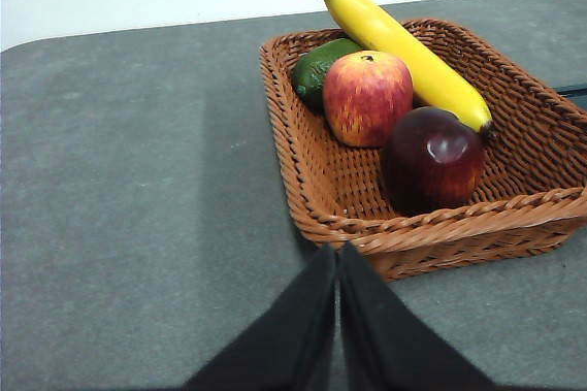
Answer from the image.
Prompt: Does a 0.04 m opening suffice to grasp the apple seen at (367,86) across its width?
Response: nope

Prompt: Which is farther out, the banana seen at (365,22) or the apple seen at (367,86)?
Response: the banana

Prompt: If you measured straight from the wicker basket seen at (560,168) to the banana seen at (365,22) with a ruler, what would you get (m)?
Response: ~0.20 m

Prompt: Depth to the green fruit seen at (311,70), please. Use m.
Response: ~0.39 m

